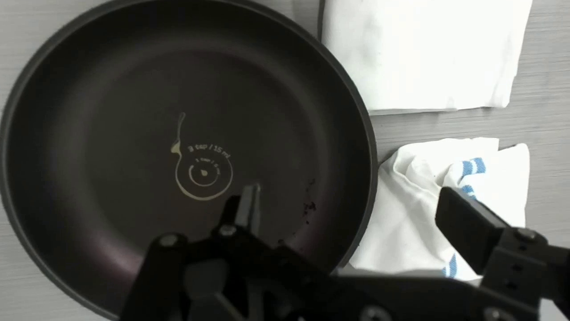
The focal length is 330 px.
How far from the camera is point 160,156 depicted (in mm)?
318

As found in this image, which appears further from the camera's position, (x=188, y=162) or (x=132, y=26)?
(x=188, y=162)

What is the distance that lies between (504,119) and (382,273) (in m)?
0.210

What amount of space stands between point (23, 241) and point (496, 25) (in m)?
0.450

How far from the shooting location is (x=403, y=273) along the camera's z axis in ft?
1.151

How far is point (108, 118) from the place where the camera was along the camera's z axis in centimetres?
30.2

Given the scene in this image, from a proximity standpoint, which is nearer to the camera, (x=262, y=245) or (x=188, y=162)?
(x=262, y=245)

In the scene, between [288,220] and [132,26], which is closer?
[132,26]

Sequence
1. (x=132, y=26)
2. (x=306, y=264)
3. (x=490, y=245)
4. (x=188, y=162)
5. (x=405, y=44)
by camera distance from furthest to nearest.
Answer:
1. (x=188, y=162)
2. (x=405, y=44)
3. (x=132, y=26)
4. (x=490, y=245)
5. (x=306, y=264)

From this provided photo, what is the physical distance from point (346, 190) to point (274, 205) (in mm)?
78

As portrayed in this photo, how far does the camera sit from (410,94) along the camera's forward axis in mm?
301

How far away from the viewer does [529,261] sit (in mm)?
96

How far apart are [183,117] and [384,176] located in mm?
210

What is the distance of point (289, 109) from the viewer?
1.034 ft

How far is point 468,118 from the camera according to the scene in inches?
13.49

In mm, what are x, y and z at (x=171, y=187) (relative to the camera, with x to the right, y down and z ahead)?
(-115, 25, 328)

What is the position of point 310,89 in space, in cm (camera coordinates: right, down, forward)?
(2.2, -6.5, 29.6)

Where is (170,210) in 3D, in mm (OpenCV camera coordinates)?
(-118, 50, 335)

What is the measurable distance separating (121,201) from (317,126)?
20.9 centimetres

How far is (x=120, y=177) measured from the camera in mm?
320

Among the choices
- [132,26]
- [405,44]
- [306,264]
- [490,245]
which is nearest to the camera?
[306,264]

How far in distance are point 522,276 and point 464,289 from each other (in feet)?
0.051

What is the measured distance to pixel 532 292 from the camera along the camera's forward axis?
0.275ft
